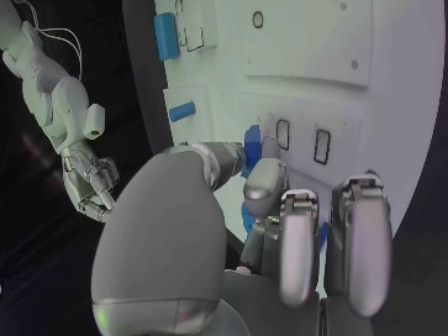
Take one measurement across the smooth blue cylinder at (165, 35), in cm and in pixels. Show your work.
Physical size ≈ 5.4 cm
Edge pixels: (163, 14), (169, 58)
Size in pixels = √((169 − 163)² + (58 − 14)²) = 44 px
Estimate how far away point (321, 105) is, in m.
0.111
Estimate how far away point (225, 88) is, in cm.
18.4
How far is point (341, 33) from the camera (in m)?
0.080
